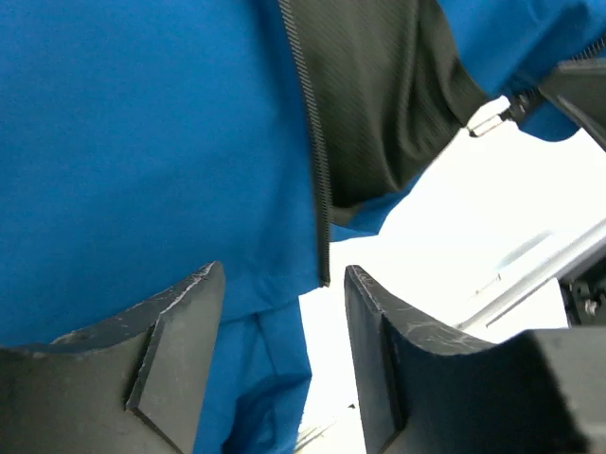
Q1. What's the camera depth reading for the surface at (270, 201)? Answer in a sentence.
A1. In this image, the depth of the surface at (270, 201) is roughly 179 mm.

Q2. From where this photo was taken, how far away is the surface at (121, 125)? Answer in a sentence.
A2. The surface at (121, 125) is at a depth of 144 mm.

Q3. What's the range from the camera to the surface at (346, 125)? Answer in a sentence.
A3. The range from the camera to the surface at (346, 125) is 197 mm.

Q4. quick q: the surface at (465, 67) under 80 mm from the cam?
A4. No.

Q5. What's the range from the camera to the surface at (451, 107)? Answer in a sentence.
A5. The surface at (451, 107) is at a depth of 199 mm.

Q6. Compute the depth of the surface at (114, 330) in camera coordinates. Answer in a sentence.
A6. Relative to the camera, the surface at (114, 330) sits at a depth of 80 mm.

